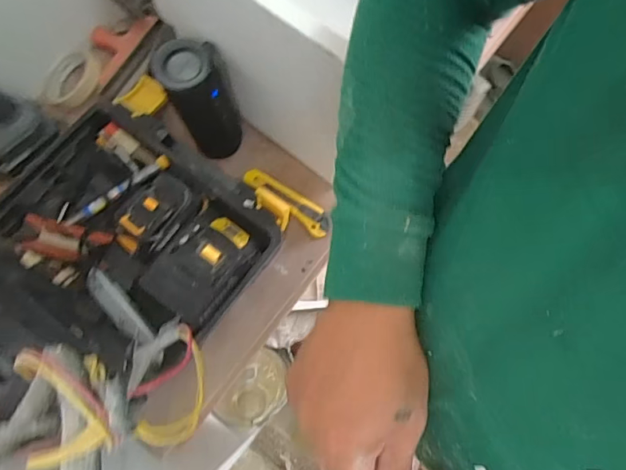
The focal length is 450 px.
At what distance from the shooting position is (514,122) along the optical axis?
9.40 inches

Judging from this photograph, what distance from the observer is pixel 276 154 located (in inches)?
27.50

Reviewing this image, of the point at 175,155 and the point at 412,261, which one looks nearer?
the point at 412,261

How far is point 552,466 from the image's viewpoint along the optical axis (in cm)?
23.0

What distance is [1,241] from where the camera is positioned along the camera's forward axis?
23.99 inches

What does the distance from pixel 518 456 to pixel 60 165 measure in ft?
2.116

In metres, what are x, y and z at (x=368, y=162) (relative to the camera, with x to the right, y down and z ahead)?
(0.035, -0.045, 0.281)

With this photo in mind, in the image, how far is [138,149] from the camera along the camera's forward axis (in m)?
0.664

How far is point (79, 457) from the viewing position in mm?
256

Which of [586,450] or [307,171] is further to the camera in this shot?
[307,171]

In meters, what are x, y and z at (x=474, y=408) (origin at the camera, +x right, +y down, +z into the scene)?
(0.093, 0.099, 0.256)

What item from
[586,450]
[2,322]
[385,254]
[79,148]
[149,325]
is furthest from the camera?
[79,148]

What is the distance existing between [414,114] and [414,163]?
1.19 inches

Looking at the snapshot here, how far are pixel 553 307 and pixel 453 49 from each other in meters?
0.170

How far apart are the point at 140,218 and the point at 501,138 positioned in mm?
479

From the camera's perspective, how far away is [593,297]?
187 mm

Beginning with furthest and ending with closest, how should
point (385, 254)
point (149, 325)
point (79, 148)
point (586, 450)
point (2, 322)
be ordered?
point (79, 148), point (149, 325), point (2, 322), point (385, 254), point (586, 450)

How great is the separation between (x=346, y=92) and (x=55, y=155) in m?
0.501

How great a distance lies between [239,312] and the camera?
62.4cm

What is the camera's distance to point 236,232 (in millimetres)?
603

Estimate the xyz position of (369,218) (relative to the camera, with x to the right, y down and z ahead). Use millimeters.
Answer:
(35, -10, 277)
